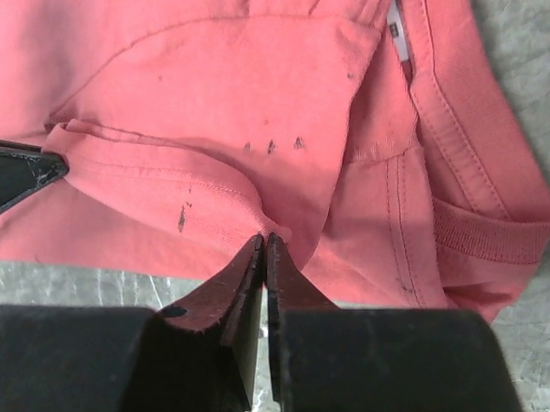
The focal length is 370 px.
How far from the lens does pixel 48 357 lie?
0.032 meters

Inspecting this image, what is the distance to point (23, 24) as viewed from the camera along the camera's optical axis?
26.3 centimetres

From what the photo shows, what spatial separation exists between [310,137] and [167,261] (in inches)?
5.88

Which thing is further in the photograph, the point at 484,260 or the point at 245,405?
the point at 484,260

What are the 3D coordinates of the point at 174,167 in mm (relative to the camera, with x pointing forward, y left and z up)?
(191, 52, 20)

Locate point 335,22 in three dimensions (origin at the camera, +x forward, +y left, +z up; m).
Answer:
(0.142, -0.024, 0.072)

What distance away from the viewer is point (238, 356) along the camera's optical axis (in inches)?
2.54

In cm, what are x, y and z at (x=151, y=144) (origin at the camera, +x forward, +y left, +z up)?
(21.3, 7.2, 3.6)

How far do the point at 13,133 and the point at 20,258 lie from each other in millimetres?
132

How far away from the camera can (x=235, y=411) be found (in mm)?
76

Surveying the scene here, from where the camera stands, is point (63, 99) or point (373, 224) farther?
point (63, 99)

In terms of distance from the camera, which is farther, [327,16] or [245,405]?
[327,16]

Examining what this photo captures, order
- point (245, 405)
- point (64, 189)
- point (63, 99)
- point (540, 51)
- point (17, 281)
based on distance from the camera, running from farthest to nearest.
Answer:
point (17, 281), point (64, 189), point (63, 99), point (540, 51), point (245, 405)

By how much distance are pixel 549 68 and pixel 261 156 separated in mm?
120

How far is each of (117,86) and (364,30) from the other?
15.0 cm

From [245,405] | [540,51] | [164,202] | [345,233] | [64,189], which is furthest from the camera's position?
[64,189]

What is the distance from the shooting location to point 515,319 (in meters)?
0.159

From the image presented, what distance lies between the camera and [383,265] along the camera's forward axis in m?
0.157

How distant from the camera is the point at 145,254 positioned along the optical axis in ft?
0.877

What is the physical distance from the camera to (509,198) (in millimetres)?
141

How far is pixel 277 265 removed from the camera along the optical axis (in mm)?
110

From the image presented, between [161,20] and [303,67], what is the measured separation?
0.079 meters

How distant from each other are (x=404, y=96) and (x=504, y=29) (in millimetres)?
42
